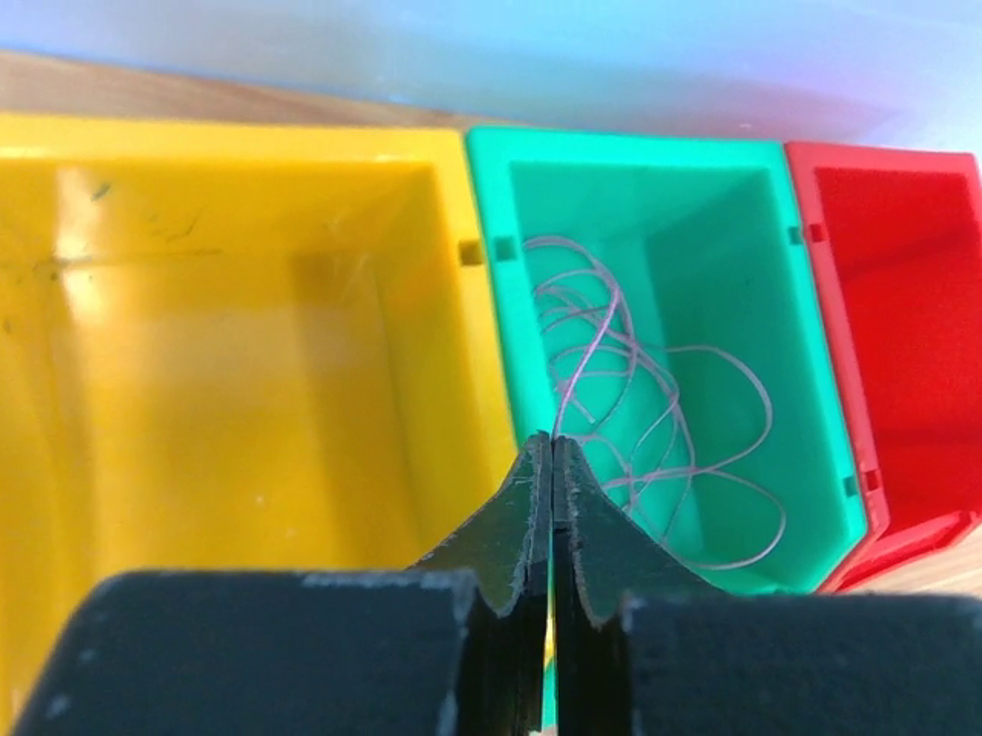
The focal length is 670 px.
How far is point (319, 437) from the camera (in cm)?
22.3
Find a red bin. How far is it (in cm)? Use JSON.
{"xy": [892, 203], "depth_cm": 29.7}
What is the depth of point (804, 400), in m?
0.232
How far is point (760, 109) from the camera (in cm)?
29.3
